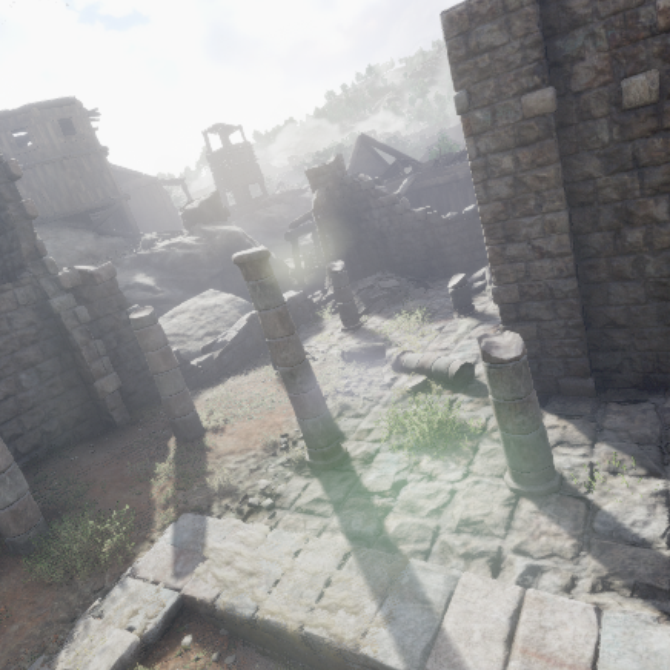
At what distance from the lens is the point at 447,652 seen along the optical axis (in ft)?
15.4

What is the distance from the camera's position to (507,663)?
4.50m

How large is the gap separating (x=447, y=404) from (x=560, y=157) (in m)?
4.38

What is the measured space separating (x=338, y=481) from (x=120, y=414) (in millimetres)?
5938

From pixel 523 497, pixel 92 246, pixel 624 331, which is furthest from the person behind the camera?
pixel 92 246

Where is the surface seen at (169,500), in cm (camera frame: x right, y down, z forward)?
(-285, 282, 853)

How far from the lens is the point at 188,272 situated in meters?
23.7

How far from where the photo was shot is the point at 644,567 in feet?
17.5

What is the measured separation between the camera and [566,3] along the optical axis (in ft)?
21.8

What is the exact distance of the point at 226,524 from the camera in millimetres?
7431

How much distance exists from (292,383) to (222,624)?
3475 mm

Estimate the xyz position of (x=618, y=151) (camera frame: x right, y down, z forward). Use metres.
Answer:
(4.09, -2.67, 7.09)

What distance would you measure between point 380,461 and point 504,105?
5.96 m

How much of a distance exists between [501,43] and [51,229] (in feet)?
85.4

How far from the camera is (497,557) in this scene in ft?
19.6

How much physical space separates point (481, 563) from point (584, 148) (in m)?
5.94

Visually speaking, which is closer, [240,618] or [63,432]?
[240,618]

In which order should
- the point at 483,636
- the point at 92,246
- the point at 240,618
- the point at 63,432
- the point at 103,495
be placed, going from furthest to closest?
the point at 92,246 → the point at 63,432 → the point at 103,495 → the point at 240,618 → the point at 483,636

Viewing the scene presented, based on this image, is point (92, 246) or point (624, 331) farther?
point (92, 246)

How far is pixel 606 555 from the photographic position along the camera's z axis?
5.61 metres

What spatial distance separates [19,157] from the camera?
1003 inches

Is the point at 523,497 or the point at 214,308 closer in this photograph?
the point at 523,497

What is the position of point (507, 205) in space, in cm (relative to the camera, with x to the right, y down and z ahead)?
(275, -209, 784)
